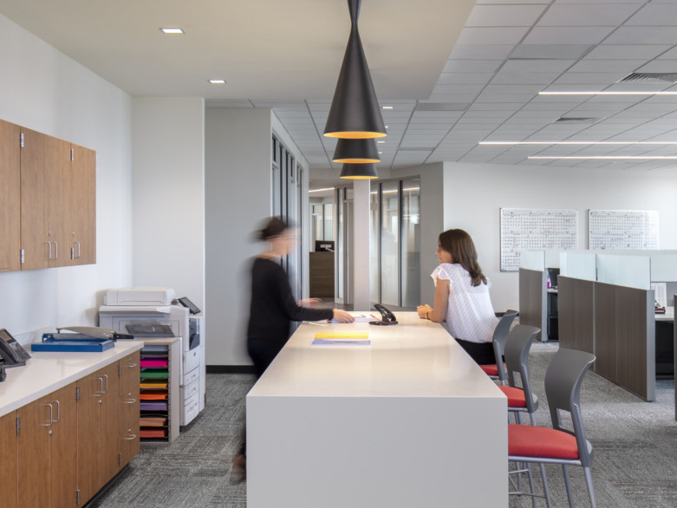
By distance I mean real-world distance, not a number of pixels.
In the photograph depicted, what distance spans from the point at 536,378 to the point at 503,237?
239 inches

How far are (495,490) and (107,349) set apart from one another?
10.0 feet

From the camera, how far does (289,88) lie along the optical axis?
258 inches

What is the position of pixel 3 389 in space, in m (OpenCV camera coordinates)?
(-1.47, 0.59, 3.74)

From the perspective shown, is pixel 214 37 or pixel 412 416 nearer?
pixel 412 416

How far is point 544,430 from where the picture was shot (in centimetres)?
318

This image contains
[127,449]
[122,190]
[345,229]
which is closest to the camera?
[127,449]

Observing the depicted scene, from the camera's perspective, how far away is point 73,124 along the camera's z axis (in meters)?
5.54

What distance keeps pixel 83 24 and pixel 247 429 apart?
2946mm

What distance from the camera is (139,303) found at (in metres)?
6.06

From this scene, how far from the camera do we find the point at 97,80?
19.7 ft

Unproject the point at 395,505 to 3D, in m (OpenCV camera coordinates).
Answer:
(0.19, 0.80, 2.53)

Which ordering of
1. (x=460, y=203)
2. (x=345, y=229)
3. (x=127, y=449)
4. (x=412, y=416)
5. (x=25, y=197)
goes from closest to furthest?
(x=412, y=416)
(x=25, y=197)
(x=127, y=449)
(x=460, y=203)
(x=345, y=229)

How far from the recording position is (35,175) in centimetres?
440

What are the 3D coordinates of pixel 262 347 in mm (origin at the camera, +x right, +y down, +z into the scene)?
(-404, 506, 4426)

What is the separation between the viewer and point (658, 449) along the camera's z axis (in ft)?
17.7

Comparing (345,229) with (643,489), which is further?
(345,229)

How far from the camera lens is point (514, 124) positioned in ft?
31.1

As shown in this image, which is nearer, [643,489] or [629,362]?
[643,489]

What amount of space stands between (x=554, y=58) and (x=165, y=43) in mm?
2936

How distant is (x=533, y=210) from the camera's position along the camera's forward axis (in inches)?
574

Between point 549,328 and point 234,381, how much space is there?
5.38m

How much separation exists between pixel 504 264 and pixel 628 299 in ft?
23.1
